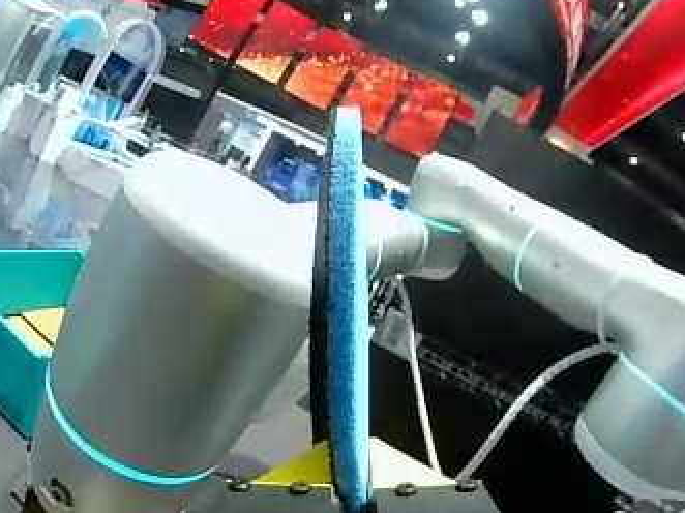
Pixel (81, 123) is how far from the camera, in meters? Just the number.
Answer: 4.31
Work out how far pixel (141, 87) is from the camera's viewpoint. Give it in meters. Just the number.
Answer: 5.07
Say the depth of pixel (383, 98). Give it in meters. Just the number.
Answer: 6.35
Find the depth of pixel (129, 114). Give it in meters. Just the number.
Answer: 5.07
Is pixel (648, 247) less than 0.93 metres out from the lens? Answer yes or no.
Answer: No.
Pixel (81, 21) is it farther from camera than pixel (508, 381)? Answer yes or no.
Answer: Yes.
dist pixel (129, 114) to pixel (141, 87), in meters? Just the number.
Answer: 0.39
